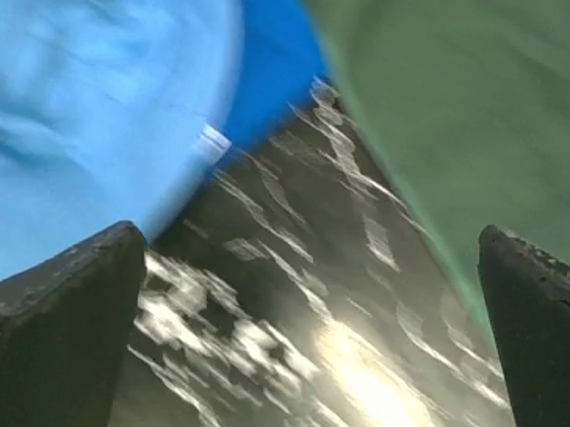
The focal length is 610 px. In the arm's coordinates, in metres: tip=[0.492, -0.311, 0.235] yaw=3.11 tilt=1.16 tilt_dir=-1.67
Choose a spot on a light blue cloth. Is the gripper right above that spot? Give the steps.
Light blue cloth: pixel (28, 7)
Where the gripper would land: (258, 298)
Offset right in the picture ≈ -0.127 m
Offset up in the picture ≈ 0.138 m
Picture right, in the arm's axes = (cos(yaw), sin(yaw)) = (cos(3.11), sin(3.11)) = (-1.000, 0.032)
Picture up, in the arm's axes = (-sin(yaw), cos(yaw)) = (-0.032, -1.000)
Move = offset right * picture right + offset up * picture up = -0.127 * (-1.000, 0.032) + 0.138 * (-0.032, -1.000) = (0.123, -0.142) m
Goal = tip + move = (0.492, -0.311) + (0.123, -0.142) = (0.615, -0.453) m
Distance to move = sqrt(0.123^2 + (-0.142)^2) = 0.188 m
Lined up (within 0.02 m)? 0.188 >= 0.02, so no
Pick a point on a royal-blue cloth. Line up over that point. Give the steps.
Royal-blue cloth: pixel (282, 58)
Where the gripper would land: (258, 298)
Offset right in the picture ≈ 0.007 m
Offset up in the picture ≈ 0.139 m
Picture right, in the arm's axes = (cos(yaw), sin(yaw)) = (cos(3.11), sin(3.11)) = (-1.000, 0.032)
Picture up, in the arm's axes = (-sin(yaw), cos(yaw)) = (-0.032, -1.000)
Move = offset right * picture right + offset up * picture up = 0.007 * (-1.000, 0.032) + 0.139 * (-0.032, -1.000) = (-0.011, -0.139) m
Goal = tip + move = (0.492, -0.311) + (-0.011, -0.139) = (0.481, -0.450) m
Distance to move = sqrt((-0.011)^2 + (-0.139)^2) = 0.139 m
Lined up already (within 0.02 m)? 0.139 >= 0.02, so no
